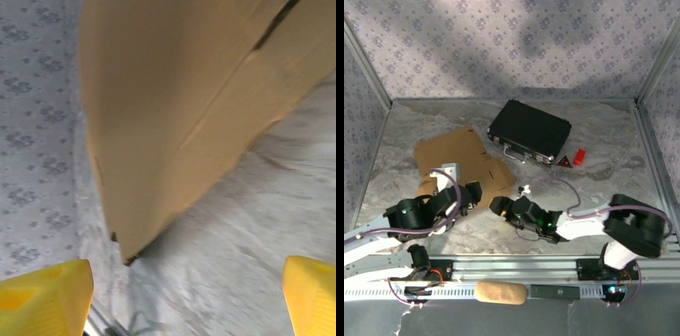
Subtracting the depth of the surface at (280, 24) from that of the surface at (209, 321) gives 3.3 inches.
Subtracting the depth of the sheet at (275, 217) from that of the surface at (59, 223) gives 17.5 inches.
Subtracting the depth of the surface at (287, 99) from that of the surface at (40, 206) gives 18.4 inches.
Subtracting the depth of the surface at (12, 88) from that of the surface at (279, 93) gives -18.5 inches.
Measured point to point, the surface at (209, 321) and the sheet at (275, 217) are 4.1 inches apart.
